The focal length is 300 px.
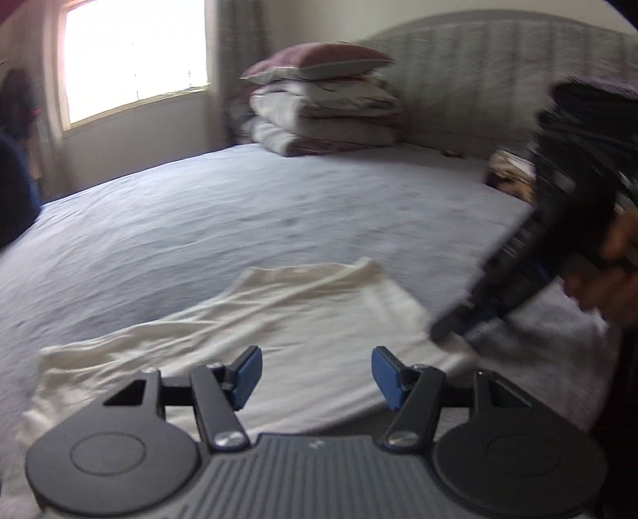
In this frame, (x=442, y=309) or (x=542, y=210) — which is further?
(x=442, y=309)

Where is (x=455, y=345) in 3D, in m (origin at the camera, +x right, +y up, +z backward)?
(0.109, -0.051, -0.212)

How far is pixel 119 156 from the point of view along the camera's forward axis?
1.95 metres

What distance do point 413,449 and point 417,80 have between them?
141.6 centimetres

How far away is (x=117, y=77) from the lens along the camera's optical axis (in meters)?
1.69

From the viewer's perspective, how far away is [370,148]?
109.0 cm

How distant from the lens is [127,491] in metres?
0.04

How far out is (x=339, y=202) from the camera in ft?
1.77

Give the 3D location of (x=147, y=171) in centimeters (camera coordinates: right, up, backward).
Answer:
(-86.2, 56.1, -127.0)

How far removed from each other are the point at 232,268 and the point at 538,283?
326 mm

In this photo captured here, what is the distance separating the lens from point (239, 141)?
7.380ft

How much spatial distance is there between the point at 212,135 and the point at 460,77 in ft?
6.83

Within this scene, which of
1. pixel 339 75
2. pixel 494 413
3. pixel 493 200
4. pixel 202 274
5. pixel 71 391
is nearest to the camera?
pixel 494 413

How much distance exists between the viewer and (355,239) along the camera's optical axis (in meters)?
0.40

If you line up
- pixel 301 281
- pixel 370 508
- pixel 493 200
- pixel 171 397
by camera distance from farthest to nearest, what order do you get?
1. pixel 493 200
2. pixel 301 281
3. pixel 171 397
4. pixel 370 508

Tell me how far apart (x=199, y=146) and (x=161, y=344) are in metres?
2.56

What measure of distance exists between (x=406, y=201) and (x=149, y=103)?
248.7cm

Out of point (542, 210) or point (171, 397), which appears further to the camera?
point (542, 210)

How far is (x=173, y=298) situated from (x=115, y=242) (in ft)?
0.96

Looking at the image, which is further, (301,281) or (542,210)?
(301,281)

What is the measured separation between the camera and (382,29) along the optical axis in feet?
3.90

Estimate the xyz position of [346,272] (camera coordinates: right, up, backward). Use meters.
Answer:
(0.031, 0.009, -0.306)

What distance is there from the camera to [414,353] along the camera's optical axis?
214mm
